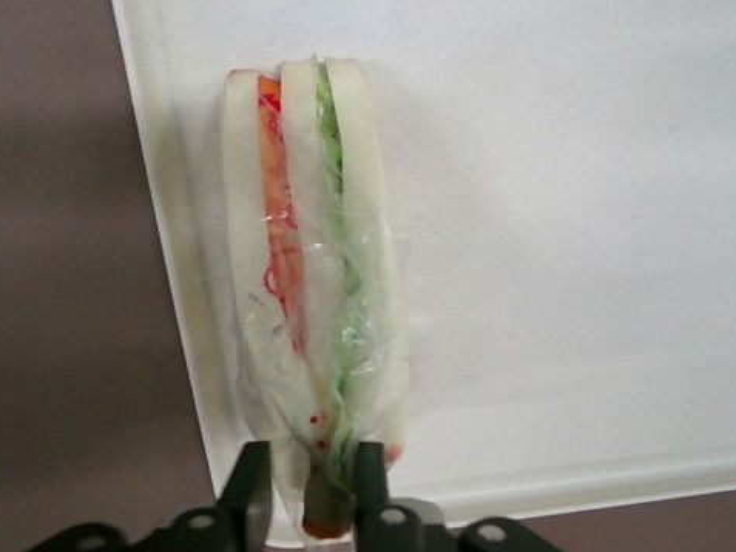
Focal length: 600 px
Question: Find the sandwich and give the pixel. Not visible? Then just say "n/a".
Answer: (307,286)

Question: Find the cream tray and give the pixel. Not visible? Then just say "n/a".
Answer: (631,207)

